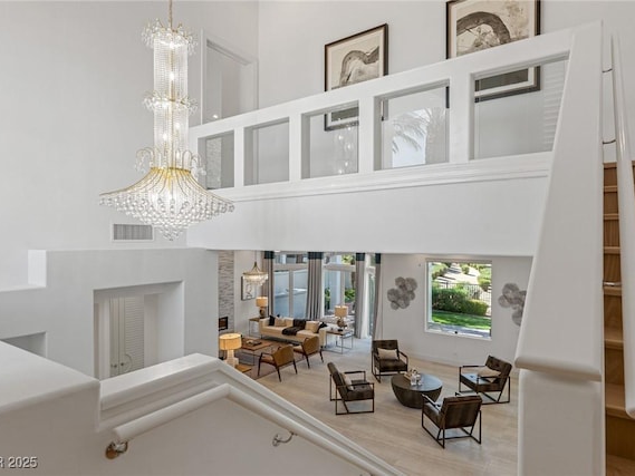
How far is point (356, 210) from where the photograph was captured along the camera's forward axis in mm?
3378

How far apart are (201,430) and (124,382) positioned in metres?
0.35

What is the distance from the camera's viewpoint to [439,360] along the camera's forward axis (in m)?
9.68

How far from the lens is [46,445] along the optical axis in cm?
86

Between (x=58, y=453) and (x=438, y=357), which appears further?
(x=438, y=357)

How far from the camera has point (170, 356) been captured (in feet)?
15.9

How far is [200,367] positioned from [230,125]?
3621mm

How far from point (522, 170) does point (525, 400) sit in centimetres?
217

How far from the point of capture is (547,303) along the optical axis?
31.3 inches

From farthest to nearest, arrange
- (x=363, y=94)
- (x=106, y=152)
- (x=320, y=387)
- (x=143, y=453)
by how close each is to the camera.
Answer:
1. (x=320, y=387)
2. (x=106, y=152)
3. (x=363, y=94)
4. (x=143, y=453)

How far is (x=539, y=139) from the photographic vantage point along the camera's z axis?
8.72ft

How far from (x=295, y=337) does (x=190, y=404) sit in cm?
988

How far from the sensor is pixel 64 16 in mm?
4014

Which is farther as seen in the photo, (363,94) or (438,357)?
(438,357)

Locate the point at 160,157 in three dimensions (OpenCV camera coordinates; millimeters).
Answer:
(-1188, -609, 2966)

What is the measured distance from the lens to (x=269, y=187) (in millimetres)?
4005

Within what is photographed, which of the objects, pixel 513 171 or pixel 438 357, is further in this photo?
pixel 438 357

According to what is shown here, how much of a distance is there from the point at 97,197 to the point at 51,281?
1081mm

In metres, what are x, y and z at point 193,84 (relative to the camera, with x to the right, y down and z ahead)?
(-1.66, -2.07, 5.24)

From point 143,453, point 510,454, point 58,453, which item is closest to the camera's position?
point 58,453

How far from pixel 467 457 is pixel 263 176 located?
4.95 metres

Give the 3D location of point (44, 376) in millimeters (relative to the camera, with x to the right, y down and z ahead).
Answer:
(-650, 330, 943)

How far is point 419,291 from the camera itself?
9.95 metres
